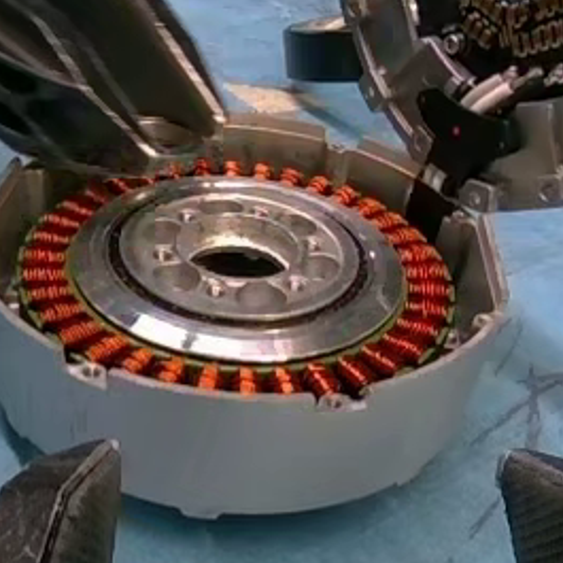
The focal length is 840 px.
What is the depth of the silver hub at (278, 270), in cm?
15.0
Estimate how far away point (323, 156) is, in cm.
18.3
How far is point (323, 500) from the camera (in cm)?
12.9
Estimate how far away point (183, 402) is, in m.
0.116
